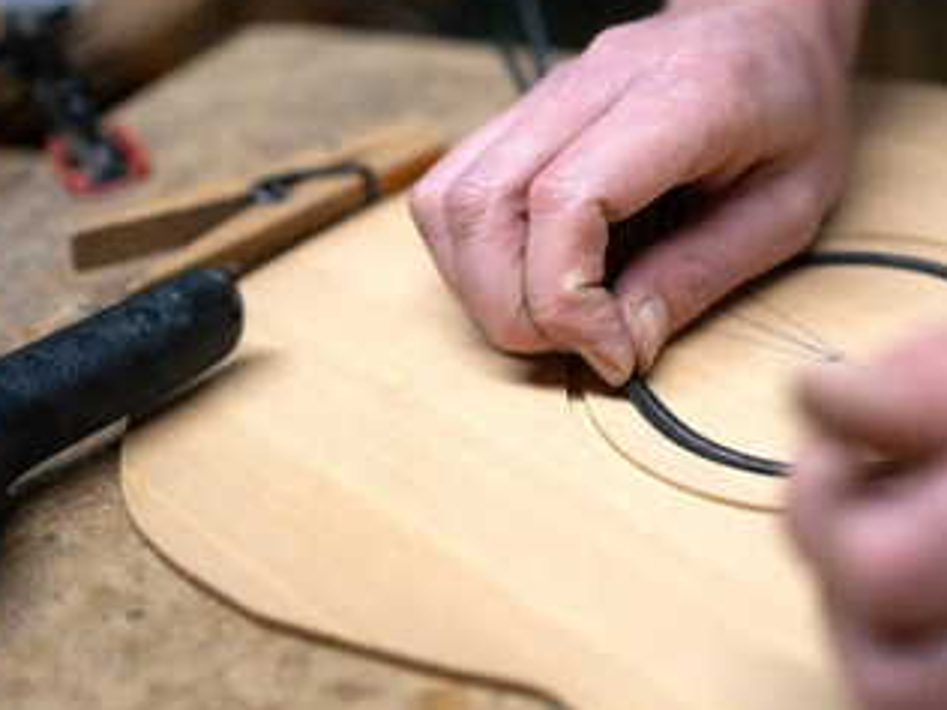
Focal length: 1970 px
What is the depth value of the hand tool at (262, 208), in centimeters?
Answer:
~72.3 cm
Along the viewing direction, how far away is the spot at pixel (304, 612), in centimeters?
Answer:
~54.7 cm
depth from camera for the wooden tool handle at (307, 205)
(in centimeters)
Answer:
~72.0 cm
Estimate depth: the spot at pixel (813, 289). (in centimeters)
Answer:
~67.2 cm
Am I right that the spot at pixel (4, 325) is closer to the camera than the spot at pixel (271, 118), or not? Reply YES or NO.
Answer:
YES
